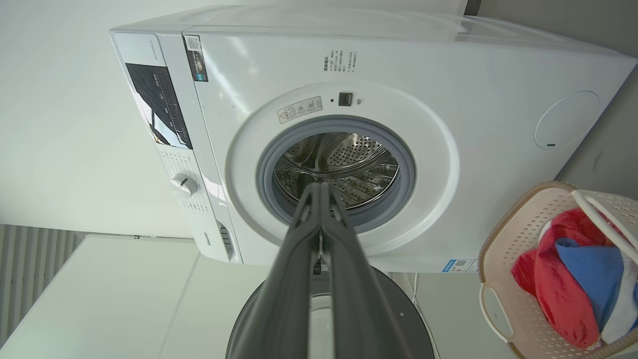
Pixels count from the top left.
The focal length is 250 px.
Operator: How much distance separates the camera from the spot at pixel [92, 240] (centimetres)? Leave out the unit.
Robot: 150.2
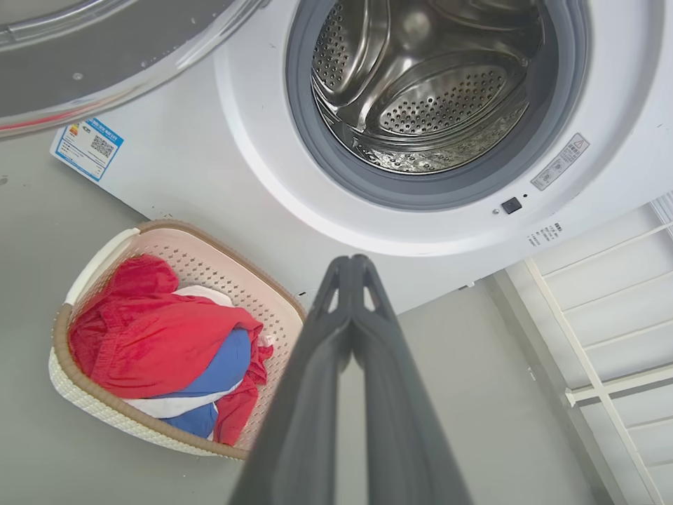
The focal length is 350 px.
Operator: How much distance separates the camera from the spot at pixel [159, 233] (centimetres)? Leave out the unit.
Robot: 47.4
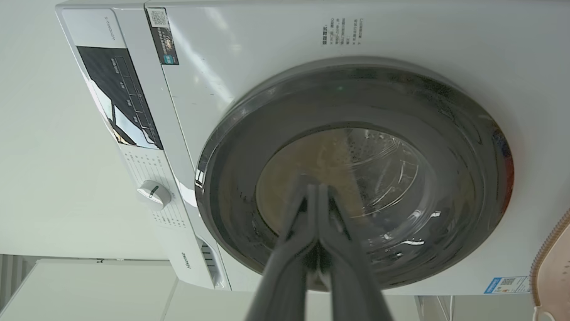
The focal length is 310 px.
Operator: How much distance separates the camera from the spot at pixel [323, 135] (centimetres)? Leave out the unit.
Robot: 47.0
